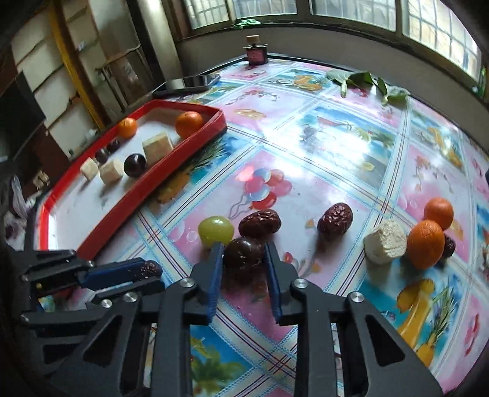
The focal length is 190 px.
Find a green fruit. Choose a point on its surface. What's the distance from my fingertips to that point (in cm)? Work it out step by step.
Where the fingertips would meet: at (243, 253), depth ≈ 12.9 cm
Green fruit: at (216, 228), depth ≈ 12.5 cm
Forward = object depth - fingertip depth = 12.5 - 12.9 = -0.4 cm
Right of the fingertips ≈ -1.8 cm
Down from the fingertips ≈ -1.9 cm
Distance = sqrt(forward^2 + right^2 + down^2) = sqrt((-0.4)^2 + (-1.8)^2 + (-1.9)^2) = 2.6 cm
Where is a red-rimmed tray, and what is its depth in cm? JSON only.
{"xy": [102, 207], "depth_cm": 18.4}
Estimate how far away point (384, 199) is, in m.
0.14
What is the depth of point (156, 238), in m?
0.15
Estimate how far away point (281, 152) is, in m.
0.19
